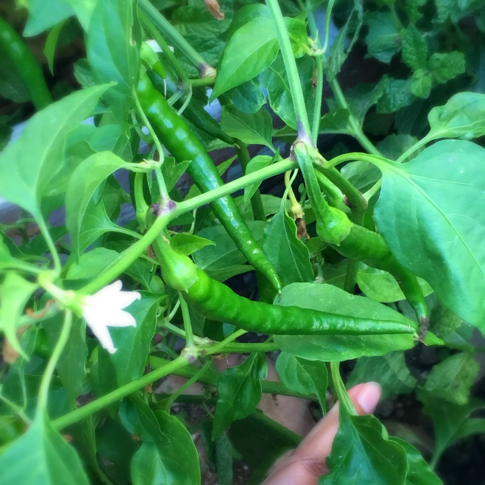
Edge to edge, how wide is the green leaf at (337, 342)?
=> Approximately 2.7 cm
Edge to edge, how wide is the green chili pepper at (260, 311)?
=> Approximately 1.0 cm
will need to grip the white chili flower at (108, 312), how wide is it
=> Approximately 1.8 cm
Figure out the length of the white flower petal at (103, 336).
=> Approximately 1.2 cm
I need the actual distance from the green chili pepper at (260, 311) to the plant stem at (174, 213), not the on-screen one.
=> Approximately 5.4 cm
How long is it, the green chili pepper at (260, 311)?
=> Approximately 9.4 cm
